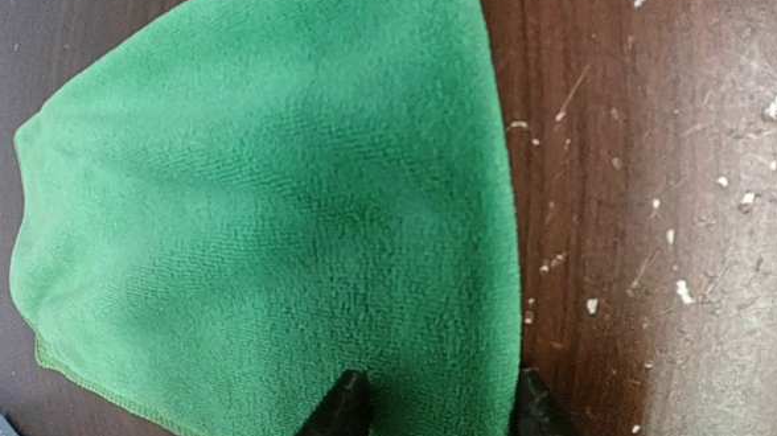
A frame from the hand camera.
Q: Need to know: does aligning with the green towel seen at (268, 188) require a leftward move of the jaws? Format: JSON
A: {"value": true}
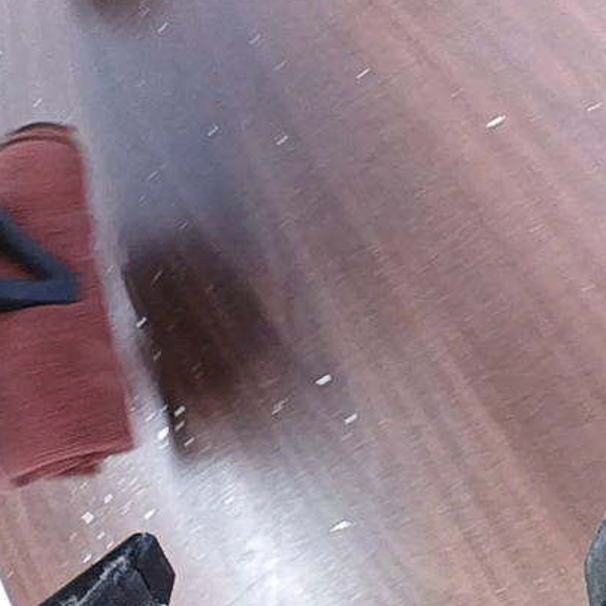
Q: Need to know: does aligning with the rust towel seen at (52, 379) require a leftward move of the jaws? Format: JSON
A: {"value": true}
